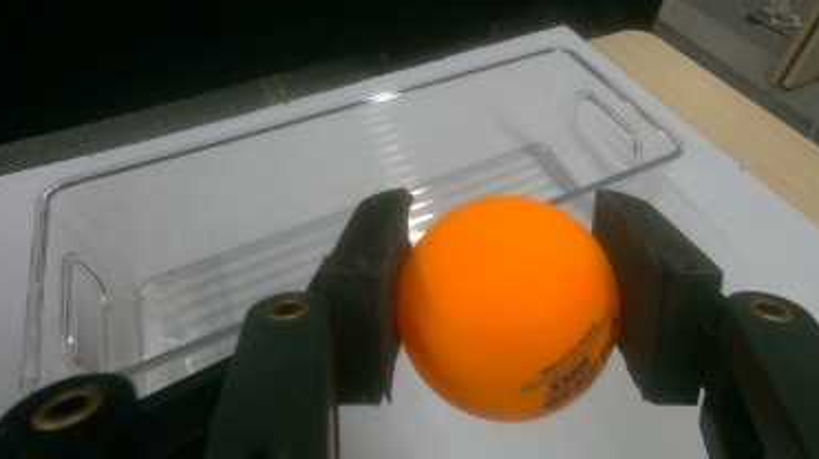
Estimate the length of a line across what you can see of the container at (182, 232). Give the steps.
Physical size ≈ 26.2 cm
Edge pixels: (28, 313), (640, 105)
Size in pixels = √((640 - 28)² + (313 - 105)²) = 646 px
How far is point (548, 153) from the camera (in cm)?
31.6
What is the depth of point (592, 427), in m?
0.207
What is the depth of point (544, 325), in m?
0.075
